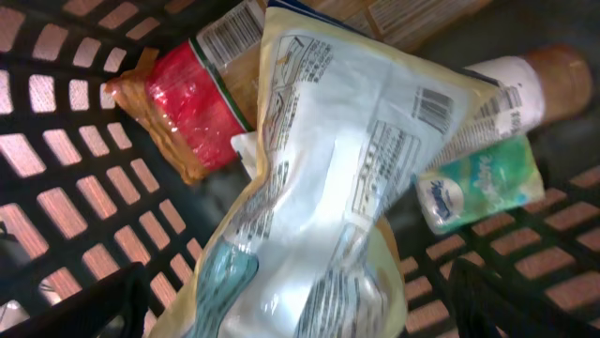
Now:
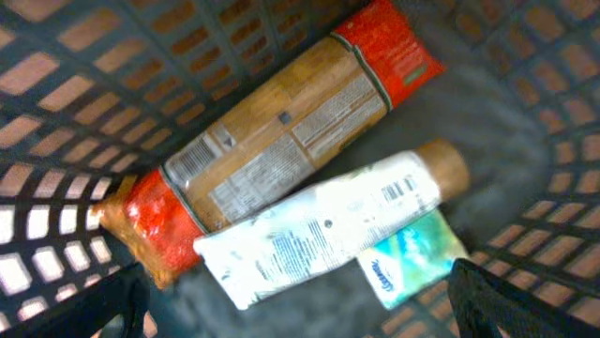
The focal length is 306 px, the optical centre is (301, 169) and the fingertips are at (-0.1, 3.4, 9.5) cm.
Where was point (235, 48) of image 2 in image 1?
out of view
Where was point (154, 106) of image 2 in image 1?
out of view
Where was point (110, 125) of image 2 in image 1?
out of view
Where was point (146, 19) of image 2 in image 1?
out of view
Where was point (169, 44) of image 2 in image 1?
out of view
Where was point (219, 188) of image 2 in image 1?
[267, 76]
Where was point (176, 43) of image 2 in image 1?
out of view
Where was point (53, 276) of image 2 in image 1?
[69, 161]
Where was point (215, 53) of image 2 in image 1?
out of view
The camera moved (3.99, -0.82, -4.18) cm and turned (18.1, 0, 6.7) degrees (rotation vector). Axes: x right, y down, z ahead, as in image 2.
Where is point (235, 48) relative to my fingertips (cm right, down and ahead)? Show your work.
Same point in image 1: out of view, so can't triangulate
Depth: about 22.2 cm
Right of the camera = (x - centre x) * depth / focal length = (235 - 301) * 22.2 / 306 = -4.8 cm
Down from the camera = (y - centre y) * depth / focal length = (48 - 169) * 22.2 / 306 = -8.8 cm
From the fingertips = (right, down, depth) - fingertips = (-4.8, -8.8, 22.2) - (-0.1, 3.4, 9.5) = (-4.7, -12.2, 12.7) cm
Would closing now pinch that exact spot? no
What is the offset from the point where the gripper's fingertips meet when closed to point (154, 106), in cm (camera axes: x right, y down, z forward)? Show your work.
Same point in image 1: out of view, so can't triangulate
Depth: about 21.8 cm
Right of the camera = (x - centre x) * depth / focal length = (154 - 301) * 21.8 / 306 = -10.5 cm
Down from the camera = (y - centre y) * depth / focal length = (106 - 169) * 21.8 / 306 = -4.5 cm
From the fingertips = (right, down, depth) - fingertips = (-10.5, -4.5, 21.8) - (-0.1, 3.4, 9.5) = (-10.4, -7.9, 12.3) cm
Would closing now pinch that exact spot? no
